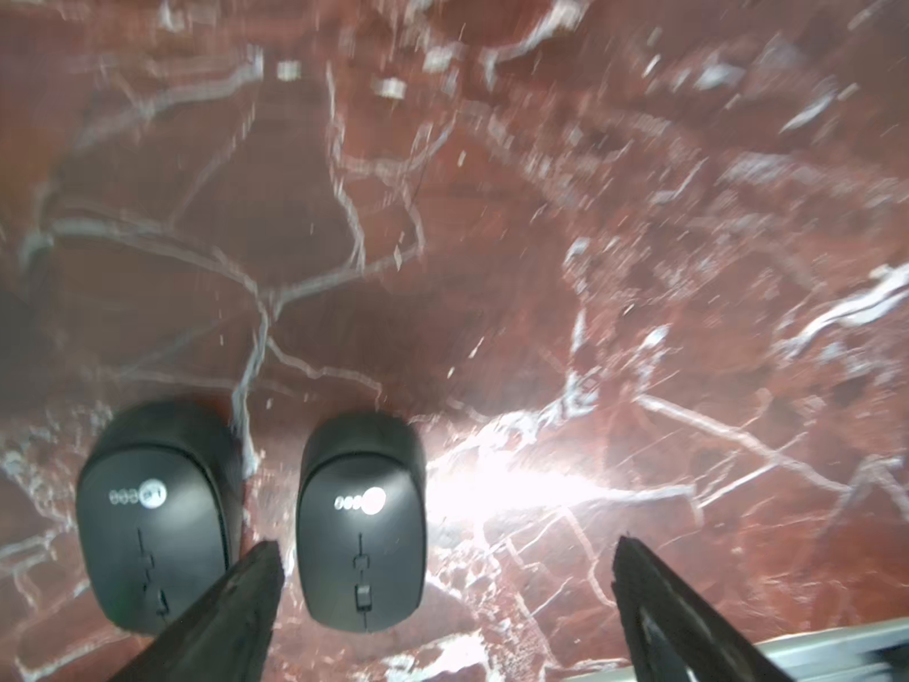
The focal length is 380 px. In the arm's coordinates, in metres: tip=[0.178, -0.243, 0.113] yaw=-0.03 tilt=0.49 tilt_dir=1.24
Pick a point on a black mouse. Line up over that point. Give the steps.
Black mouse: at (362, 529)
Going straight down, the gripper lands at: (417, 452)
Offset right in the picture ≈ -0.025 m
Offset up in the picture ≈ -0.028 m
Picture right, in the arm's axes = (cos(yaw), sin(yaw)) = (cos(-0.03), sin(-0.03)) = (1.000, -0.030)
Picture up, in the arm's axes = (-sin(yaw), cos(yaw)) = (0.030, 1.000)
Move = offset right * picture right + offset up * picture up = -0.025 * (1.000, -0.030) + (-0.028) * (0.030, 1.000) = (-0.026, -0.027) m
Target = tip + move = (0.178, -0.243) + (-0.026, -0.027) = (0.152, -0.270) m
Distance to move = sqrt((-0.026)^2 + (-0.027)^2) = 0.037 m
Lined up before the move (within 0.02 m)? 0.037 >= 0.02, so no
